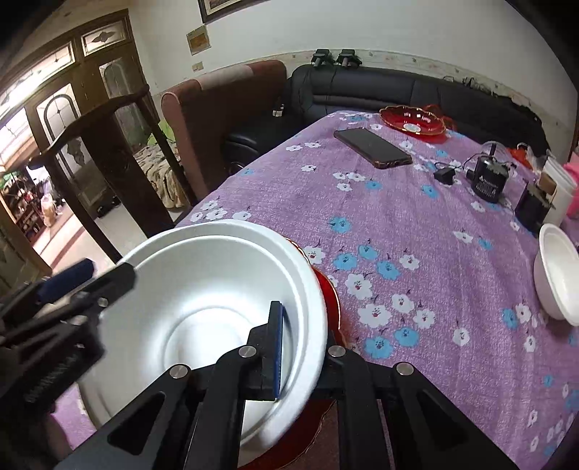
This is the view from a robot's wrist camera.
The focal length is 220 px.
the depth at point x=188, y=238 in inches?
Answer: about 5.7 inches
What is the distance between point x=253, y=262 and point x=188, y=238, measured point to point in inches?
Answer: about 2.1 inches
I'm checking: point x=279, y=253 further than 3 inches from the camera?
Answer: yep
